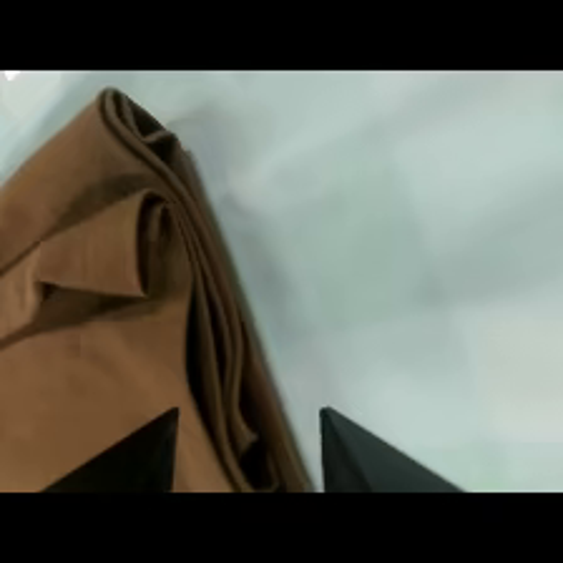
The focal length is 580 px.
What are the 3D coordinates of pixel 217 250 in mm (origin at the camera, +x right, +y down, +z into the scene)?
(-10, -23, 211)

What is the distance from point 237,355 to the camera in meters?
0.21

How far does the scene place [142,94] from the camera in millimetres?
217

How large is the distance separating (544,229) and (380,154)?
0.05 m

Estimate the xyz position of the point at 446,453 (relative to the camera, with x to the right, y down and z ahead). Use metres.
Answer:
(0.064, 0.045, 0.183)

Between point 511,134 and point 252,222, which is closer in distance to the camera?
point 511,134

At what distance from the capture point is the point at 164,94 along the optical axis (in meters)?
0.21

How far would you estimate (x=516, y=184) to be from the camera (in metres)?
0.15

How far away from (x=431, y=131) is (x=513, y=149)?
2.2 cm

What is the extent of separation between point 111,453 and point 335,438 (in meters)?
0.07

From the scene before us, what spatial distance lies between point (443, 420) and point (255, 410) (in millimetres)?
73

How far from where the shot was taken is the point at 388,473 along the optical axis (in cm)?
14.2

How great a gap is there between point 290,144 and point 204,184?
0.04 m

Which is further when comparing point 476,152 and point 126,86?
point 126,86

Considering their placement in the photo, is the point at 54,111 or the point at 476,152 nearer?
the point at 476,152

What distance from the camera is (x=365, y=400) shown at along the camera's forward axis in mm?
196

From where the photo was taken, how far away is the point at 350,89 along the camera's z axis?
0.17 meters

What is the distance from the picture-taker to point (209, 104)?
0.655ft

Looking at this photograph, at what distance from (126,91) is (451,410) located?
0.541 feet

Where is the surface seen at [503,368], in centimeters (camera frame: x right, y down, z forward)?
(7.3, 1.6, 16.3)

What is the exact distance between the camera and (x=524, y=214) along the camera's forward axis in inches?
5.85
